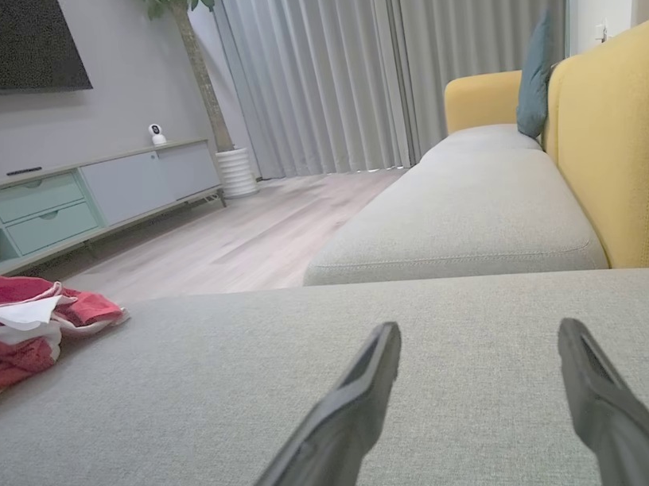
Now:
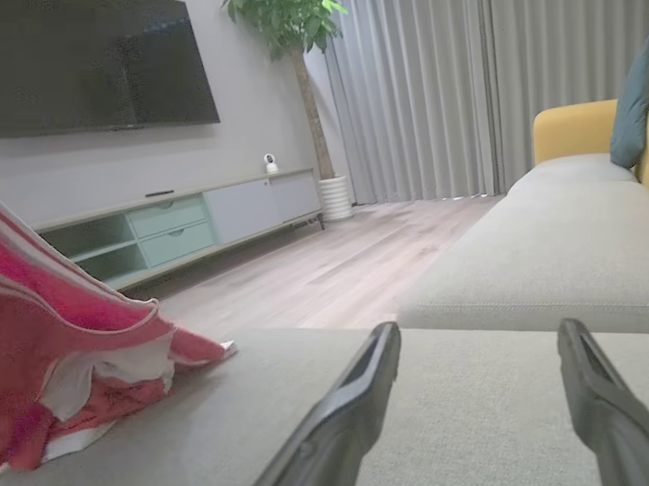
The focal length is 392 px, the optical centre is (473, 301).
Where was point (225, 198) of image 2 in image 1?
[105, 174]
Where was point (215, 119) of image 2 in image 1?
[86, 84]
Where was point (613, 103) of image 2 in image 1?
[519, 73]
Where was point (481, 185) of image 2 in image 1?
[396, 157]
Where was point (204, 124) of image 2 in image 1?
[72, 90]
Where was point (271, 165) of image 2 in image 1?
[158, 136]
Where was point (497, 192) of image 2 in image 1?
[413, 164]
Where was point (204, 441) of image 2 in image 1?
[99, 393]
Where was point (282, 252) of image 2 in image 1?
[179, 232]
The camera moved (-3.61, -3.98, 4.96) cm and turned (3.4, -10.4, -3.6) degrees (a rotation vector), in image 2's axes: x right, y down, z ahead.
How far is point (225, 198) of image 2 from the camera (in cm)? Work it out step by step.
Match in image 1: (105, 174)
Lens distortion: too large to triangulate
Estimated depth ≈ 234.8 cm
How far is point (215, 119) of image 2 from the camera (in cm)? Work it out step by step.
Match in image 1: (86, 84)
Lens distortion: too large to triangulate
Estimated depth ≈ 257.5 cm
